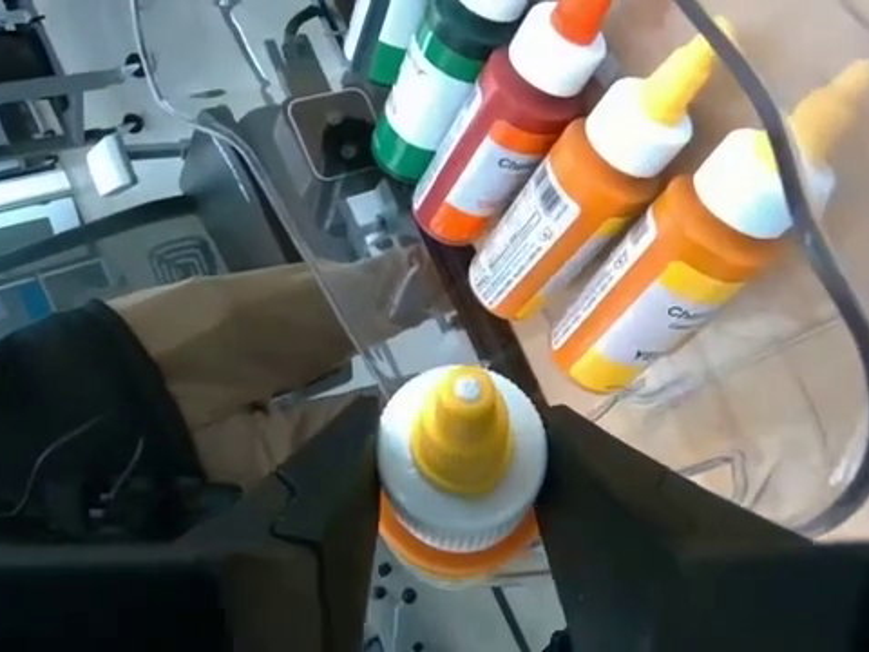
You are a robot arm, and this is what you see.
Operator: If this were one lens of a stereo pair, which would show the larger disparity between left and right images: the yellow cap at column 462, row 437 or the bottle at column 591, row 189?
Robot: the yellow cap
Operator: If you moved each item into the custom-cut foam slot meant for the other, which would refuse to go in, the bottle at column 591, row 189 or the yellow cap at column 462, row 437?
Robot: the bottle
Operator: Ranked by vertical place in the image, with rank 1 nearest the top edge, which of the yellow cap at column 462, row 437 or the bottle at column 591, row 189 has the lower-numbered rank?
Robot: the bottle
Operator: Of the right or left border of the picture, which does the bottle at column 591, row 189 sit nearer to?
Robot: right
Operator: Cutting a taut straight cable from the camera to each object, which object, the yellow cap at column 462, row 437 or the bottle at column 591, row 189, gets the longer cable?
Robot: the bottle
